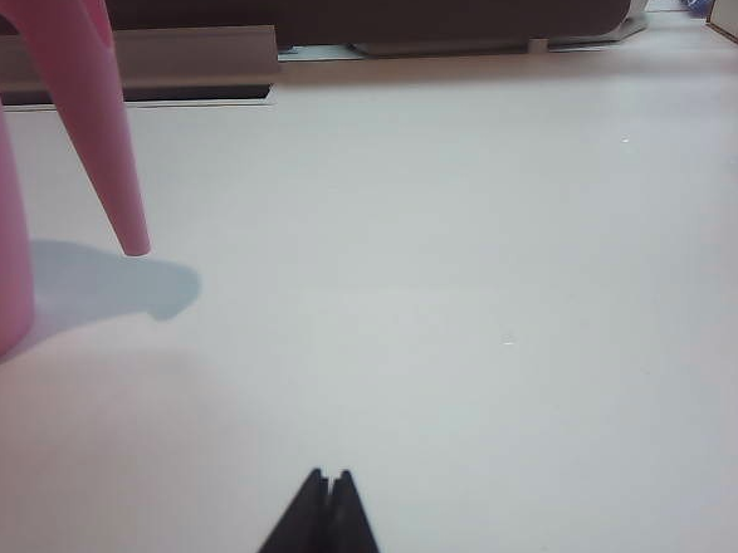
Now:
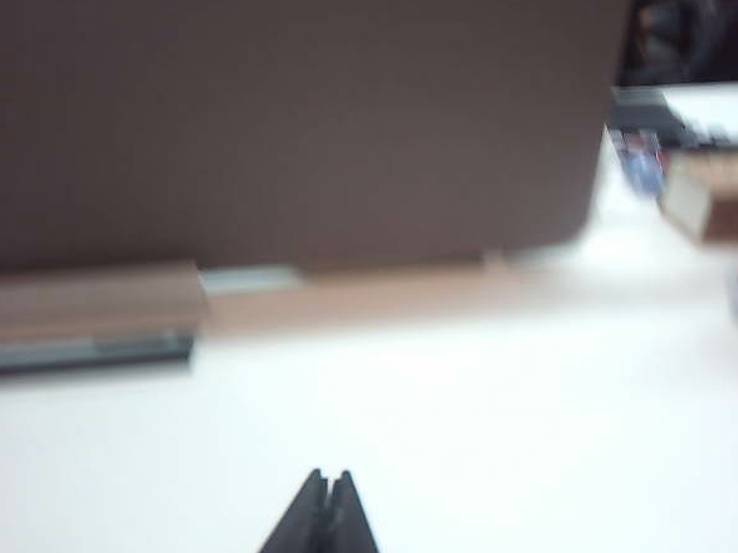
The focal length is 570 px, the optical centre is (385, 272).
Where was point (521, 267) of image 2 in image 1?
[563, 54]
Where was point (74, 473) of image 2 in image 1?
[177, 143]
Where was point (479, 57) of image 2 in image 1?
out of view
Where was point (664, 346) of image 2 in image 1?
[683, 95]
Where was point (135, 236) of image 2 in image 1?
[223, 3]
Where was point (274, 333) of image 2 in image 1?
[336, 86]
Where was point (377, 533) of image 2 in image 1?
[408, 171]
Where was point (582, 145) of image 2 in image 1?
out of view
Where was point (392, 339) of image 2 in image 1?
[437, 90]
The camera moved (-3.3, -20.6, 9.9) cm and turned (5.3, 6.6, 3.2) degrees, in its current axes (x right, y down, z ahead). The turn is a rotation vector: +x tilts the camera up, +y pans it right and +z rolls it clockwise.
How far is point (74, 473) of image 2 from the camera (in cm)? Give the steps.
Match in image 1: (177, 143)
Lens distortion: small
Without the rotation = (177, 143) rotated by (-5.3, -6.6, -3.2) degrees = (97, 206)
Parallax in y = 206 - 473 = -267 px
Pixels from centre = 206 - 272 = -66 px
Depth = (focal length · move down - pixels from centre · move ahead) / parallax = (570 · (-20.6) - (-66) · 9.9) / (-267) = (-11742 - (-653.4)) / (-267) = -11088.6 / (-267) = 41.5 cm
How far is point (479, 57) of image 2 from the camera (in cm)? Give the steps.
Match in image 1: out of view, so can't triangulate
Depth by eye ≈ 51.4 cm
